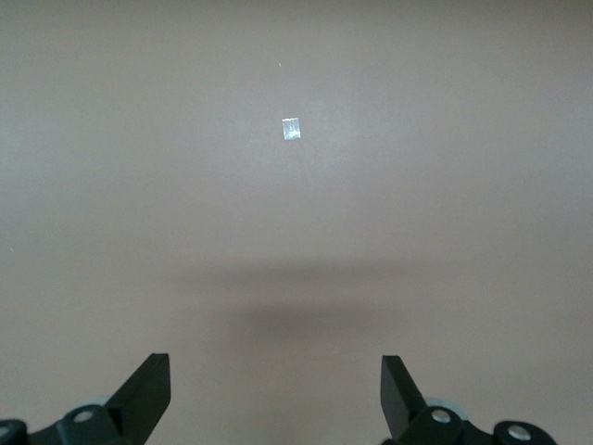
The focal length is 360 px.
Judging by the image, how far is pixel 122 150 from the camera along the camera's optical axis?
0.535 m

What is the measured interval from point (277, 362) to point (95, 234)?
346mm

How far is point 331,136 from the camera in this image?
52.6 centimetres

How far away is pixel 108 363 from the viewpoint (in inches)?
22.60

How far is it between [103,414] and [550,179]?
2.013 ft

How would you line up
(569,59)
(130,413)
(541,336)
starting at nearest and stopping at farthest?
1. (130,413)
2. (569,59)
3. (541,336)

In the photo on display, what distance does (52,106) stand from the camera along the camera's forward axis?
0.530 m

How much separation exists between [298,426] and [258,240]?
0.311 m

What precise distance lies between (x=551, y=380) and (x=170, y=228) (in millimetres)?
641

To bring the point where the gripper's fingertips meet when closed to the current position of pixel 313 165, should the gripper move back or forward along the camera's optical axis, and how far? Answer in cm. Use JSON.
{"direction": "forward", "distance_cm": 36.7}

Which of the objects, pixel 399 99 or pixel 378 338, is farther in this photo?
pixel 378 338

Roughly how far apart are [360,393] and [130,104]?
1.863ft

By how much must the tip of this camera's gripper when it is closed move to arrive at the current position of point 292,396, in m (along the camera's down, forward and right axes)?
(0.210, 0.409, -0.001)

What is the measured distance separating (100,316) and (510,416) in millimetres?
673

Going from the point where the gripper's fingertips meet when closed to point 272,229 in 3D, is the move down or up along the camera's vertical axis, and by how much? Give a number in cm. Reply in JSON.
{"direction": "up", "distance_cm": 5.8}

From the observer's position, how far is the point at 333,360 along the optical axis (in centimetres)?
56.4

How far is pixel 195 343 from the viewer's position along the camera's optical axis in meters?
0.567

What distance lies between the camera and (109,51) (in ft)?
1.703

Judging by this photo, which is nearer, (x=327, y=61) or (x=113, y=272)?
(x=327, y=61)

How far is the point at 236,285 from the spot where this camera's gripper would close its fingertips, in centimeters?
40.1

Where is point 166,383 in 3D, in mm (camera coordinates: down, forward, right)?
(65, 148, -55)

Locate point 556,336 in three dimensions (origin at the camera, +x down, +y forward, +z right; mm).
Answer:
(171, 552, 399)

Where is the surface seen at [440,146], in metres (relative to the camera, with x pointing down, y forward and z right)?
(-0.118, 0.524, 0.207)

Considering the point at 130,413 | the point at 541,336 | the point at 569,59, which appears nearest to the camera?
the point at 130,413

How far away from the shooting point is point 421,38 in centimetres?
50.8

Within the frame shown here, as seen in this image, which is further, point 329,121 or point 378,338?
point 378,338

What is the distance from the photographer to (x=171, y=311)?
1.842 ft
